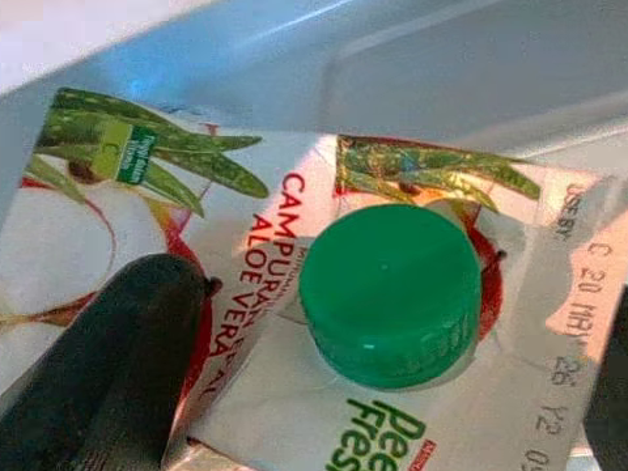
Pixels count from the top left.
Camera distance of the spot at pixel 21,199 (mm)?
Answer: About 115 mm
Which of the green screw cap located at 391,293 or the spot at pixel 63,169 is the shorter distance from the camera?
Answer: The green screw cap located at 391,293
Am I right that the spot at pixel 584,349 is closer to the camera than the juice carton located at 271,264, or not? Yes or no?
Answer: Yes
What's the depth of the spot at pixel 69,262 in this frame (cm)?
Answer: About 10.9 cm
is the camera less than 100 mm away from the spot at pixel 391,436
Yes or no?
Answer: Yes
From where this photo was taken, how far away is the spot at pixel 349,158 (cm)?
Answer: About 11.3 cm
